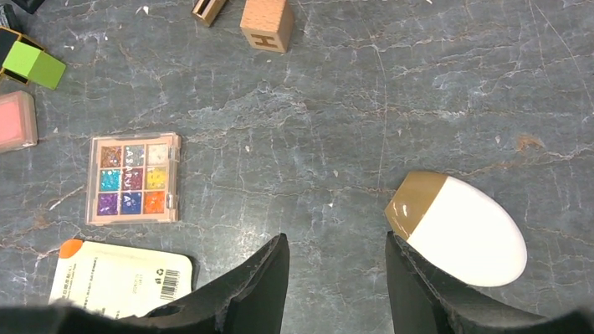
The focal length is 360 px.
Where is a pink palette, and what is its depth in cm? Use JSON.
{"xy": [10, 108], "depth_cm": 29.6}
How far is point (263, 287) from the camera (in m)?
0.10
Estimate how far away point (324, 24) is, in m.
0.29
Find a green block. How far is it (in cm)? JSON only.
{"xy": [28, 62], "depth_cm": 28.5}
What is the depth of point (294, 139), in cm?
28.2
